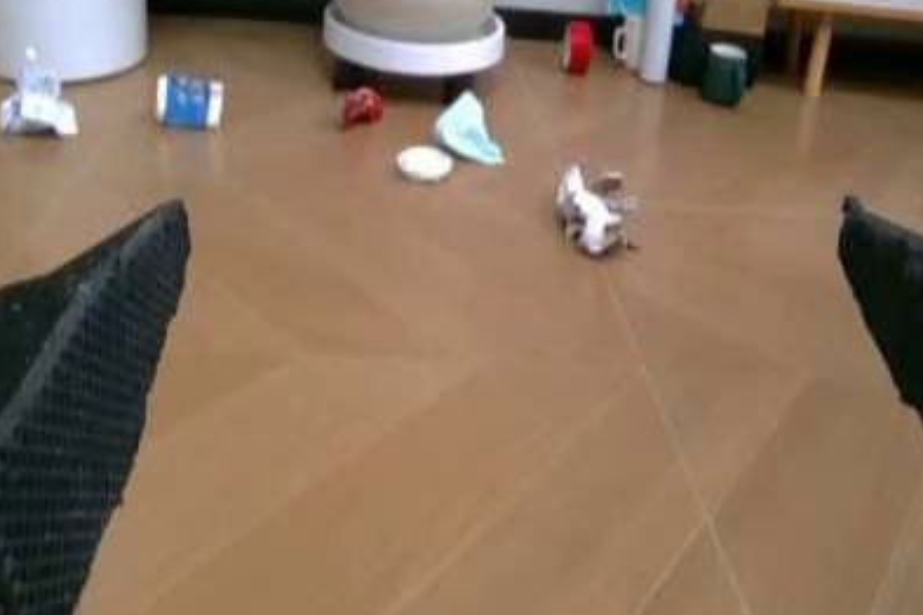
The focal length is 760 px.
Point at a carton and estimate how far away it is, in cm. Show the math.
Location: (184, 97)
Edge pixels: (156, 102), (221, 102)
Size in pixels = 221 - 156 = 65 px
Physical size ≈ 11.5 cm
Distance = focal length * physical size / size in pixels = 760 * 11.5 / 65 = 134.5 cm
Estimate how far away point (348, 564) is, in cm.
63.4
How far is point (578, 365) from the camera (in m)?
0.88
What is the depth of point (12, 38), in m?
1.45
